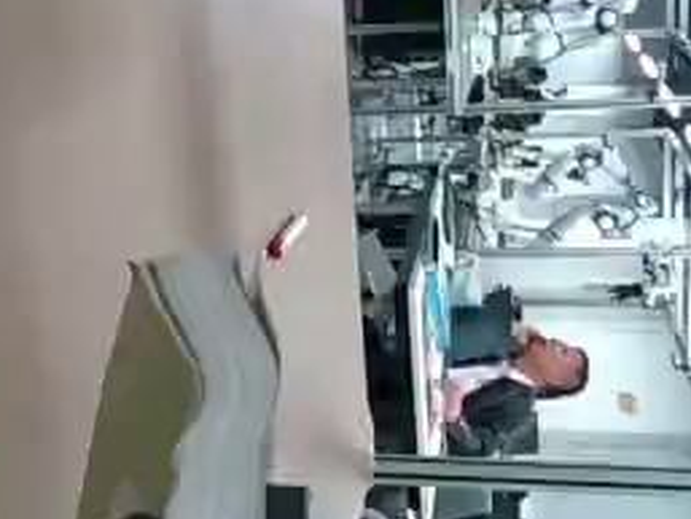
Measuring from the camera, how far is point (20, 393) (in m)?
0.552

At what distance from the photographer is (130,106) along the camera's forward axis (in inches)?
27.98

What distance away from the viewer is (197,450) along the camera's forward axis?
0.142 meters

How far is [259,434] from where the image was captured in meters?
0.150

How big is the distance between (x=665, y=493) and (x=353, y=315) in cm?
55.2

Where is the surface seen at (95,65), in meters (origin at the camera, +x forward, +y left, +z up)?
(0.653, 0.160, 0.124)

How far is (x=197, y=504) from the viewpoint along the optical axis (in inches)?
5.16

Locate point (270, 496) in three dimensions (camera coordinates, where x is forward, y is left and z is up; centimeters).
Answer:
(14.3, 1.0, -3.2)

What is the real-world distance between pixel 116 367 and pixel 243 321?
27 millimetres

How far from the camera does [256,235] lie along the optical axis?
41.19 inches

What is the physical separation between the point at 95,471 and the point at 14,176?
383 millimetres

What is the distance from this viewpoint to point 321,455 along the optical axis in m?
1.357

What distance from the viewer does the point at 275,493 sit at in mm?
146

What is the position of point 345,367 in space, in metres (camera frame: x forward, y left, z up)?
(1.515, 0.003, -0.153)

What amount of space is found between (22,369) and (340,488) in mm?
978

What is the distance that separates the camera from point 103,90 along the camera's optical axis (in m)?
0.668
